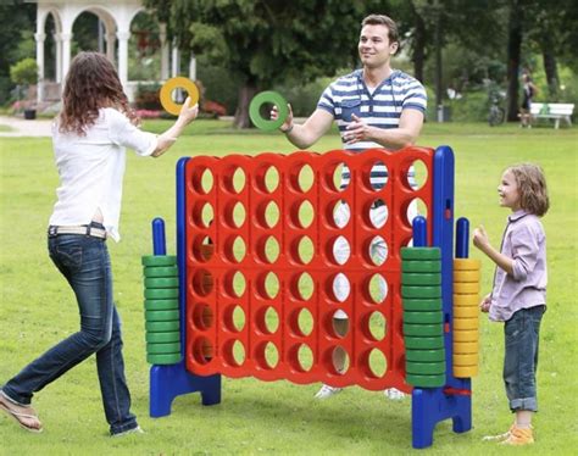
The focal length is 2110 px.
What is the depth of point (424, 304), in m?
9.84
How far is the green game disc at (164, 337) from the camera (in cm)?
1109.2
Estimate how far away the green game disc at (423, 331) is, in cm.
988.5
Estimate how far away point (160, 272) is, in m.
11.04
